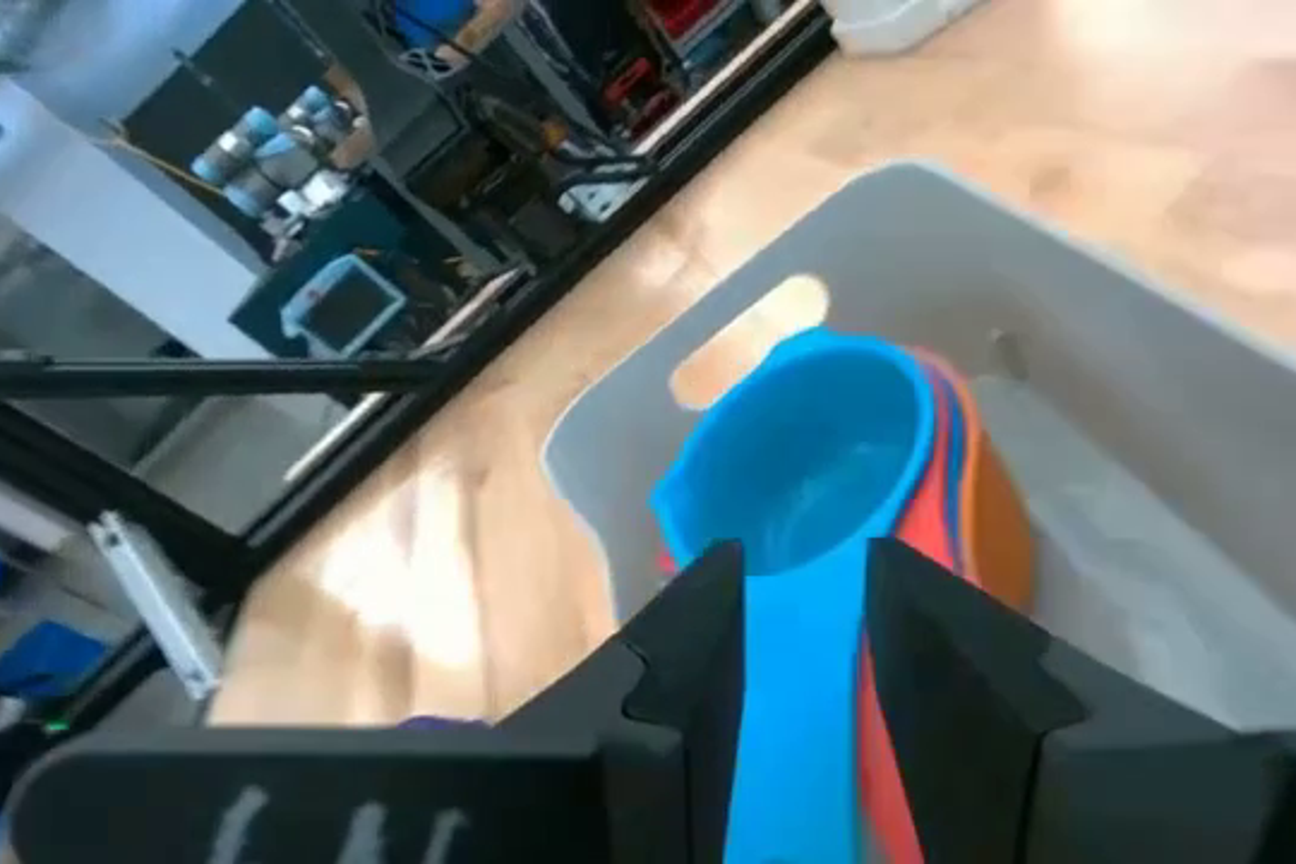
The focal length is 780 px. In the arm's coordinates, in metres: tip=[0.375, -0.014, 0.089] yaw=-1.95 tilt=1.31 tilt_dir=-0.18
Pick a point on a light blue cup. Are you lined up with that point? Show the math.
Light blue cup: pixel (795, 476)
Where the gripper would land if lowered vertically: (1068, 821)
Gap right in the image ≈ -0.031 m
Gap up in the image ≈ 0.085 m
Image right, in the arm's axes = (cos(yaw), sin(yaw)) = (cos(-1.95), sin(-1.95)) = (-0.370, -0.929)
Image up, in the arm's axes = (-sin(yaw), cos(yaw)) = (0.929, -0.370)
Move = gap right · image right + gap up · image up = -0.031 · (-0.370, -0.929) + 0.085 · (0.929, -0.370) = (0.090, -0.003) m
Target = tip + move = (0.375, -0.014) + (0.090, -0.003) = (0.465, -0.017) m
Length of the move = √(0.090² + (-0.003)²) = 0.090 m
Lined up (within 0.02 m)? 0.090 ≥ 0.02, so no
